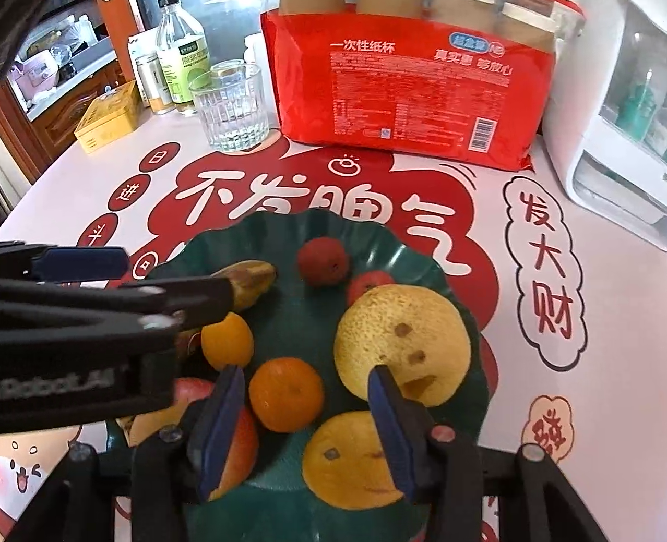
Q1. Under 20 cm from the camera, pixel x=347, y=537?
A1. yes

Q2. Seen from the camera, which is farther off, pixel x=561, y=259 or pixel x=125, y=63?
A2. pixel x=125, y=63

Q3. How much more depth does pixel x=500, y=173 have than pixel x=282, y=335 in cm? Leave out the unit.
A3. 11.1

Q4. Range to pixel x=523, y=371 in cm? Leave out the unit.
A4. 18.8

